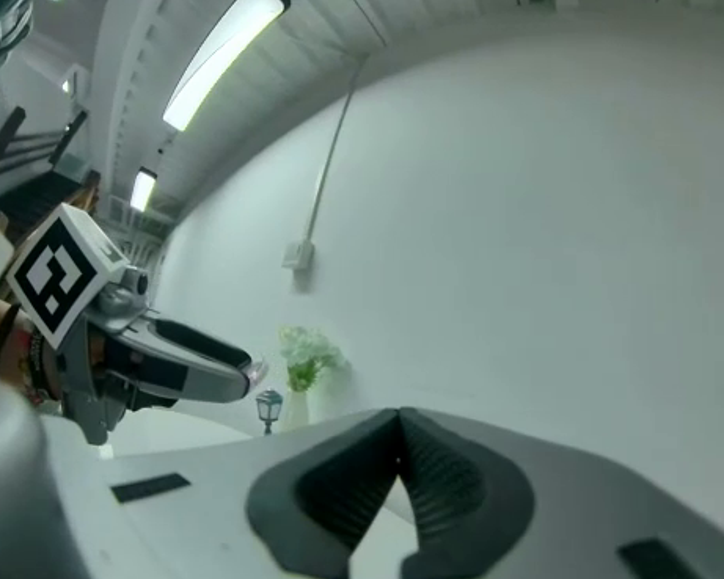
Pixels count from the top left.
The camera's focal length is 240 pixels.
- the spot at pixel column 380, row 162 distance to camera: 67cm
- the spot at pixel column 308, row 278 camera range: 72cm
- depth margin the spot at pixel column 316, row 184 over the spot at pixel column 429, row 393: 43cm
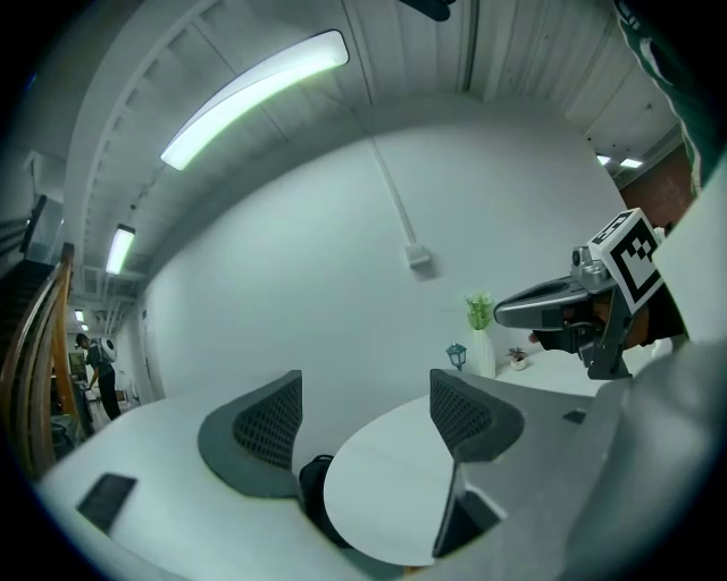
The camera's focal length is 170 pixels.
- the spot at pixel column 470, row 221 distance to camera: 71cm
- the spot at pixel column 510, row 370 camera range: 54cm
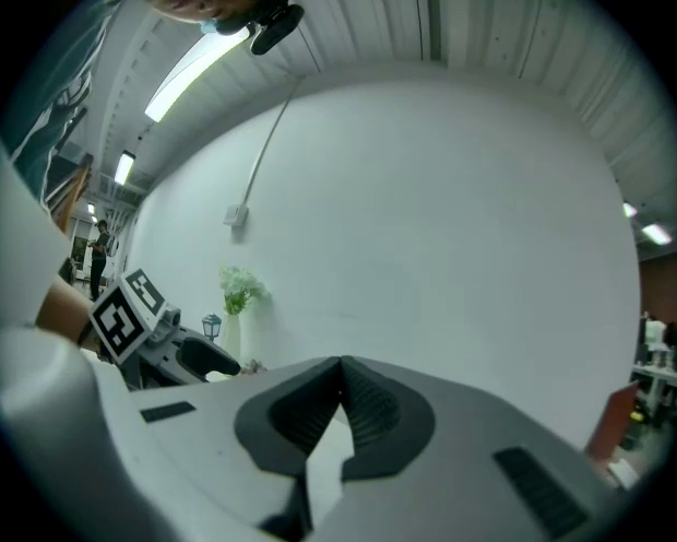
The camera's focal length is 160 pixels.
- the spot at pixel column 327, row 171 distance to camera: 53cm
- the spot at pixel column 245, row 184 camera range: 67cm
